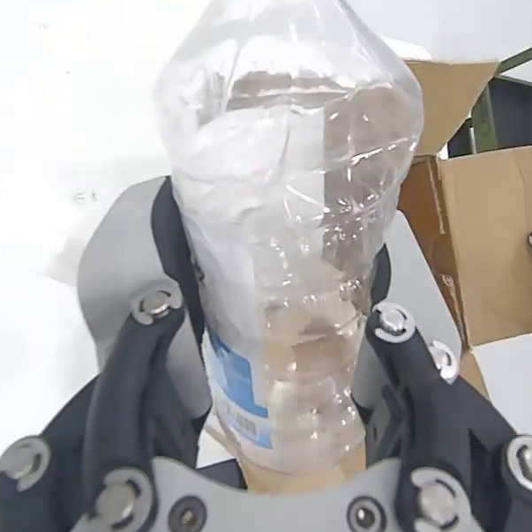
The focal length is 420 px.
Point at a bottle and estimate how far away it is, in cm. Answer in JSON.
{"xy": [291, 120], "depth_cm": 8.5}
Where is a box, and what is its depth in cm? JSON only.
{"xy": [471, 211], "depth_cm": 50.0}
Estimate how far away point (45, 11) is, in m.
0.45
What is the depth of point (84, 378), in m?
0.44
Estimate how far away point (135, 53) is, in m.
0.50
